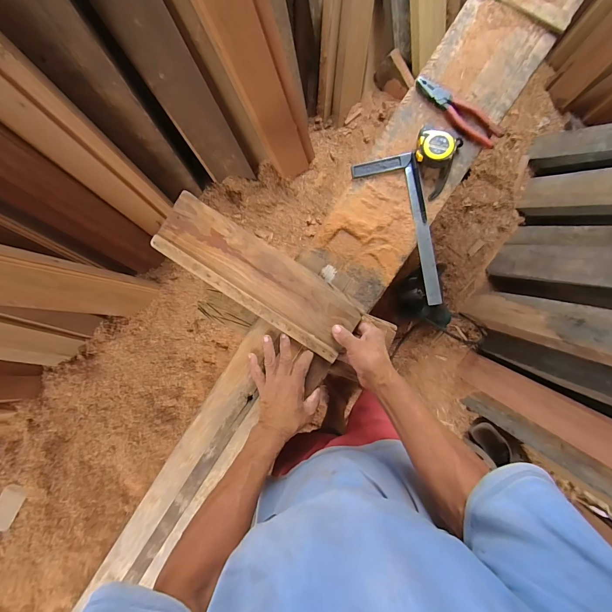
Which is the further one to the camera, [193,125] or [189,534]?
[193,125]

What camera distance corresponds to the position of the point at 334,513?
0.358 metres

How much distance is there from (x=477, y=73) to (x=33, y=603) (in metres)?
1.452

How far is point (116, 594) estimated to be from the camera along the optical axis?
0.306 m

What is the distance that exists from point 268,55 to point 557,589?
34.10 inches

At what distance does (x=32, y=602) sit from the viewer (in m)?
0.725

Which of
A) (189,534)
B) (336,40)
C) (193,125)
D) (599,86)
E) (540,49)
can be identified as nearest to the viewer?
(189,534)

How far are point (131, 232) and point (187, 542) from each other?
714 millimetres

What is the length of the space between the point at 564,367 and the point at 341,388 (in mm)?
675

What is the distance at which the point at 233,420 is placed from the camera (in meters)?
0.596

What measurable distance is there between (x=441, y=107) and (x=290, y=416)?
24.70 inches

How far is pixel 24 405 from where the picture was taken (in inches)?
32.12

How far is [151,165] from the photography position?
782 millimetres

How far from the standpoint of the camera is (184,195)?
583 mm

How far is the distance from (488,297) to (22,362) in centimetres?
134.4

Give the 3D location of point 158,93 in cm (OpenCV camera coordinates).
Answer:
(-31.0, -44.6, 67.7)

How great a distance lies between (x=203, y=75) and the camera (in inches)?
26.83

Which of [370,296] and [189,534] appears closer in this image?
[189,534]

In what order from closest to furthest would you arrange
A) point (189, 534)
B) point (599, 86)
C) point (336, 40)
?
point (189, 534) < point (336, 40) < point (599, 86)

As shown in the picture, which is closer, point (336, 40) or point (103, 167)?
point (103, 167)

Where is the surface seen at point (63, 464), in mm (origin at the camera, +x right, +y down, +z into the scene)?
(-610, 398, 812)

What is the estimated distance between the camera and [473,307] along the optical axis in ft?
3.612

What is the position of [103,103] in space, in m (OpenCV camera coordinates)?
(-0.396, -0.394, 0.630)
